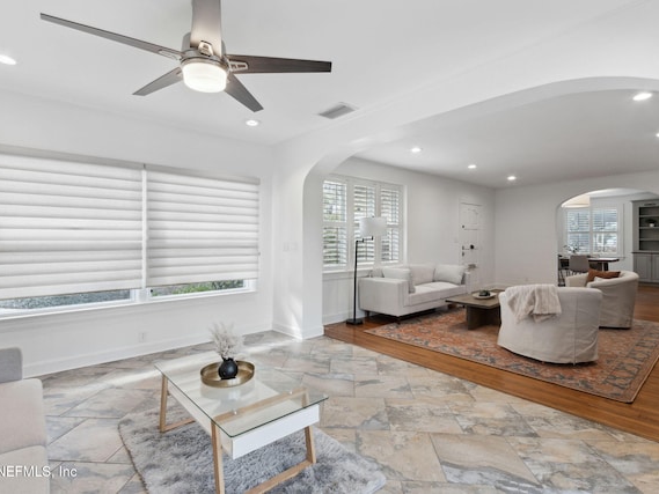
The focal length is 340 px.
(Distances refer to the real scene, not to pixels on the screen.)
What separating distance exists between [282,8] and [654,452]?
3481 millimetres

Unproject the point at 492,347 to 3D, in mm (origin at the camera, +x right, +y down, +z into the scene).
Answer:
(1911, 1183, 4075)

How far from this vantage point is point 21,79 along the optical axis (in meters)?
2.78

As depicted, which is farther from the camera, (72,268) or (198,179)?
(198,179)

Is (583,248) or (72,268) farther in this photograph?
(583,248)

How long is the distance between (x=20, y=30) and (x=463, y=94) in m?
3.13

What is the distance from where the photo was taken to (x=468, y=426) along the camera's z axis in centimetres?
240

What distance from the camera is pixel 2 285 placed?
9.62 ft

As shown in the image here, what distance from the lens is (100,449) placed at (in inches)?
80.8

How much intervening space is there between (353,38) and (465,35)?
73cm

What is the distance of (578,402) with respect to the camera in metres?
2.77

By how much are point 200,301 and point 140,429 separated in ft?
6.70

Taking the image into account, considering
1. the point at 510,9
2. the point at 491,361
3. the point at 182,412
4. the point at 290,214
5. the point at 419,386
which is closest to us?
the point at 510,9

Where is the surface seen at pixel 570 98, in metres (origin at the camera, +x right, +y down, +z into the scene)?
(2.35, -1.45, 3.42)

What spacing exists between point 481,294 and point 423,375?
2.50 m

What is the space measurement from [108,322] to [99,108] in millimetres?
2199

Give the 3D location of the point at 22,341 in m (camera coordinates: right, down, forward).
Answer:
(-2.84, 0.88, 3.08)

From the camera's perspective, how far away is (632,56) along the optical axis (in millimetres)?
2030

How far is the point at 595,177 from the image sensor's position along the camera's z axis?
24.2ft

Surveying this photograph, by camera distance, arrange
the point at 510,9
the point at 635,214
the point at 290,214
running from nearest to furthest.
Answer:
1. the point at 510,9
2. the point at 290,214
3. the point at 635,214

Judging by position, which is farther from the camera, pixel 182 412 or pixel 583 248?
pixel 583 248

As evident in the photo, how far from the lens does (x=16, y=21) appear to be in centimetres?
206

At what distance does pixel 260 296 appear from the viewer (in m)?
4.76
